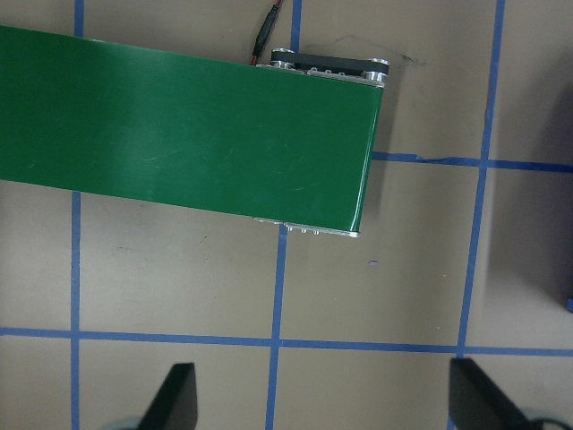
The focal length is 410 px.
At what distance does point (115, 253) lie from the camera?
49.7 cm

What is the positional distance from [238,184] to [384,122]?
197 millimetres

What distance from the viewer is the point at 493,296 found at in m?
0.530

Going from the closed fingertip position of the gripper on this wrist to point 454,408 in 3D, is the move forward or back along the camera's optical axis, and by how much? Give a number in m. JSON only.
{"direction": "back", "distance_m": 0.018}

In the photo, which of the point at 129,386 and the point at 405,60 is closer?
the point at 405,60

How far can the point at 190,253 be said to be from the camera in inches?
19.77

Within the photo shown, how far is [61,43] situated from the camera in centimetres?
39.9

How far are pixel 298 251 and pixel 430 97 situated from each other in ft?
0.798

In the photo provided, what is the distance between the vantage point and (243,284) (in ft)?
1.675

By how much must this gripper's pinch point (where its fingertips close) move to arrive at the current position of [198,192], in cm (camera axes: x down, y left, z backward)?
(-8.1, 10.6, -26.2)

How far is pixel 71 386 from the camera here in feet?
1.692

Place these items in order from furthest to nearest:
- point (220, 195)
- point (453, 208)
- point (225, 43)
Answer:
1. point (453, 208)
2. point (225, 43)
3. point (220, 195)

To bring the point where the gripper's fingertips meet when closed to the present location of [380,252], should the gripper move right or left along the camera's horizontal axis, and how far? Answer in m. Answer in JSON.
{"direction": "right", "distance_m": 0.099}

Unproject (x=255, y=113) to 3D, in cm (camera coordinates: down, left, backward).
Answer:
(-10.0, 3.7, -41.7)

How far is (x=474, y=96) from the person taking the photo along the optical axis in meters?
0.496

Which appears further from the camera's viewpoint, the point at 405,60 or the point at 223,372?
the point at 223,372

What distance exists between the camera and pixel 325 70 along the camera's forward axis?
16.76 inches

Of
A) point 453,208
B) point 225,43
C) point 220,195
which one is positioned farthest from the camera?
point 453,208

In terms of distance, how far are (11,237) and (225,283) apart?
0.847 ft

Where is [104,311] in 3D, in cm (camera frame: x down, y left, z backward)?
(12.1, 23.0, -50.6)

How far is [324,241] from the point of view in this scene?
1.671ft

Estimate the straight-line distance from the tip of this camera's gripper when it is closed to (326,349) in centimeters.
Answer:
38.7

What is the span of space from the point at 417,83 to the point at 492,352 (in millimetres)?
358

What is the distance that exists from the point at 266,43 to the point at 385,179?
0.212 meters

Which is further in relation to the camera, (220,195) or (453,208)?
(453,208)

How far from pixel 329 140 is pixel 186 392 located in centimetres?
32.8

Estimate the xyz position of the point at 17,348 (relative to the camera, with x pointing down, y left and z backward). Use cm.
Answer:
(16.7, 33.8, -50.5)
